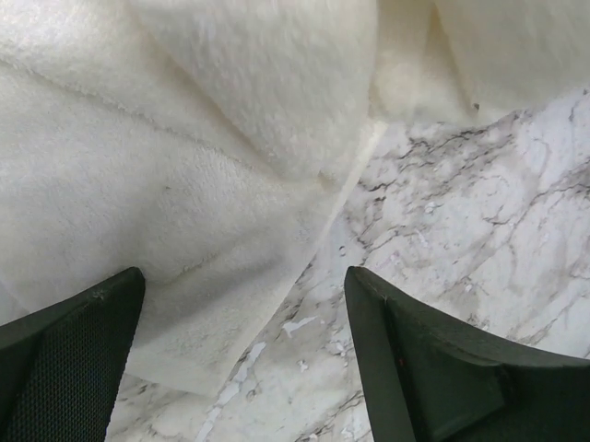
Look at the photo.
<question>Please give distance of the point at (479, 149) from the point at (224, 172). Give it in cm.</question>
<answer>16 cm</answer>
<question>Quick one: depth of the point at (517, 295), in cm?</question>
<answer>30 cm</answer>
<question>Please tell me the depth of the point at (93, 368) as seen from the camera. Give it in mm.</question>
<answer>101 mm</answer>
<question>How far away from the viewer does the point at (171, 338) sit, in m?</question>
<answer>0.16 m</answer>
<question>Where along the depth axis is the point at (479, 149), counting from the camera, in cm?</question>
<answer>23 cm</answer>
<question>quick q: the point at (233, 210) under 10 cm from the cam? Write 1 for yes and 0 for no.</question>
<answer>0</answer>
